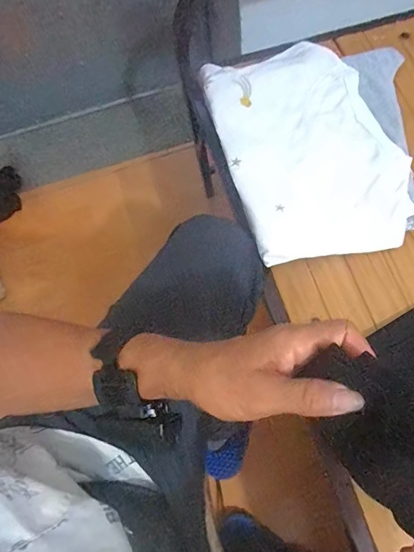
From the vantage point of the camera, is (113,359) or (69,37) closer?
(113,359)

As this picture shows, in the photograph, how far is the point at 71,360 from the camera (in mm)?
314

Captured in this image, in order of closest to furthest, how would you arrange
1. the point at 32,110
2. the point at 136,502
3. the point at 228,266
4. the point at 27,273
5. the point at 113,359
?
the point at 113,359 < the point at 136,502 < the point at 228,266 < the point at 27,273 < the point at 32,110

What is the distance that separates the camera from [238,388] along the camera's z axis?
266 millimetres

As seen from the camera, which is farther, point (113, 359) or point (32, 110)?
point (32, 110)

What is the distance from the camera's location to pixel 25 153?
3.821ft

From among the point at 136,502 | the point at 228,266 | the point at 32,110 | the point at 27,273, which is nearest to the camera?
the point at 136,502

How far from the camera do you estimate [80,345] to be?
0.319 meters

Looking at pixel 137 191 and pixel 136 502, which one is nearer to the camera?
pixel 136 502

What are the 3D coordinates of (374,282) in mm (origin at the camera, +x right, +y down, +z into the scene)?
(219, 9, 514)

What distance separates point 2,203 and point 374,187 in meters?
0.888

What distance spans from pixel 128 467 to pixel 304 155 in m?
0.460

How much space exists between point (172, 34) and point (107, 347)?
3.574 feet

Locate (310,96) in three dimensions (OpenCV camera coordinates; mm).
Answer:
(161, -277, 628)

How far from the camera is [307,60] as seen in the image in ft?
2.144

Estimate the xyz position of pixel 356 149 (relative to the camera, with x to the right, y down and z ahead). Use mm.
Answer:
(210, -176, 561)

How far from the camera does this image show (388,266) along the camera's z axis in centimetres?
52.1

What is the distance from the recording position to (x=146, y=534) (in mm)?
407

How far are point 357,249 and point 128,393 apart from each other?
0.362m

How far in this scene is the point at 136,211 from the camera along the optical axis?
1.074 metres

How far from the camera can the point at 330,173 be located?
1.807 ft

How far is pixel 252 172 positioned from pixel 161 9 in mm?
809
